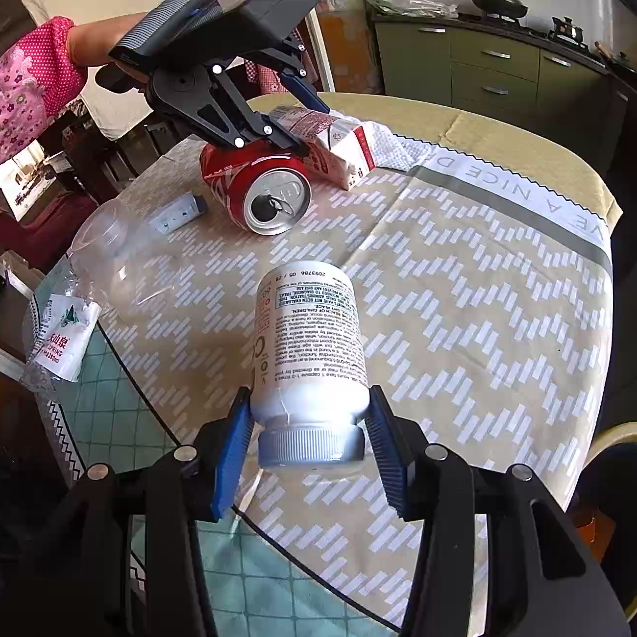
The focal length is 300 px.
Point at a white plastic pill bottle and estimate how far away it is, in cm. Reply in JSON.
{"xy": [309, 394], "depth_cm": 9.5}
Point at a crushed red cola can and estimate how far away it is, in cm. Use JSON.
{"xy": [260, 182], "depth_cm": 18.8}
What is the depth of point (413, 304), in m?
0.176
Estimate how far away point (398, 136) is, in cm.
27.5
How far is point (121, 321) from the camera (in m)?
0.232
